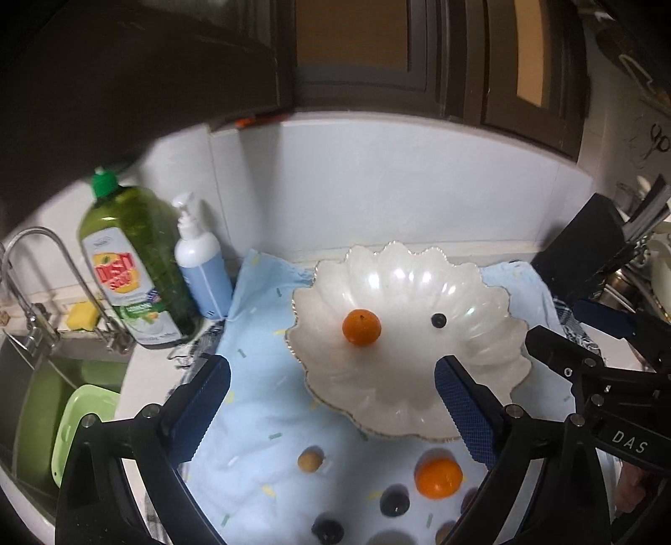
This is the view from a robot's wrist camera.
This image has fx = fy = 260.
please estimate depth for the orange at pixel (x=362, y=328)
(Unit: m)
The depth is 0.297m.

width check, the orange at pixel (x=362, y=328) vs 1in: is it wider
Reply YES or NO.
YES.

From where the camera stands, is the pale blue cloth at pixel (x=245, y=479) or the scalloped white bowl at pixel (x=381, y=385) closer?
The pale blue cloth is closer to the camera.

